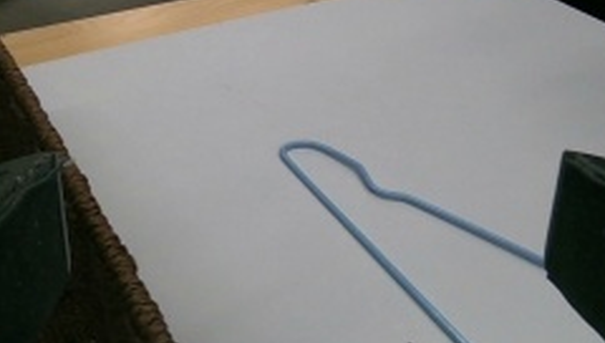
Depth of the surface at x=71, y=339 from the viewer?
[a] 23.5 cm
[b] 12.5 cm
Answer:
a
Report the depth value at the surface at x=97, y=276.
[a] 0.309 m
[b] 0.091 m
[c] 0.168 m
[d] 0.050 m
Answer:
c
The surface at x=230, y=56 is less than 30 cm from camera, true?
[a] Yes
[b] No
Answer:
b
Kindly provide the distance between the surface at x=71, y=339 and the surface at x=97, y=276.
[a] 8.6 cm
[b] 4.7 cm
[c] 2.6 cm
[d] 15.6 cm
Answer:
a
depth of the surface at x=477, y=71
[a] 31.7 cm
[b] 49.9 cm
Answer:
b
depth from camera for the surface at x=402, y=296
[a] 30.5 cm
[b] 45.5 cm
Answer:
a
